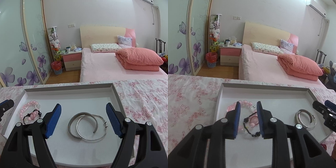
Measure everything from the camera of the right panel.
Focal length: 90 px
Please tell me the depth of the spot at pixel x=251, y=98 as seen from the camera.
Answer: roughly 24.2 centimetres
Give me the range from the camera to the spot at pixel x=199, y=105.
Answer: roughly 18.8 centimetres
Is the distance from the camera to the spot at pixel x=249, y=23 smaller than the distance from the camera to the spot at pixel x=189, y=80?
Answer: no
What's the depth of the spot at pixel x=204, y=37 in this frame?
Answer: roughly 150.1 centimetres
